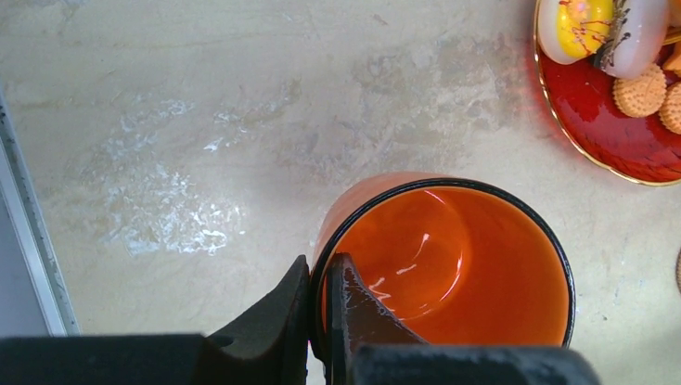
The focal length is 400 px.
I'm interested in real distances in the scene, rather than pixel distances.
**Question:** Straight-line distance, the point at (586,312) to the point at (6,167)?
**Answer:** 494mm

**Question:** camera to the point at (586,312) distance pls
**Answer:** 364mm

**Question:** What's the depth of the point at (221,294) in this frame?
**Answer:** 317mm

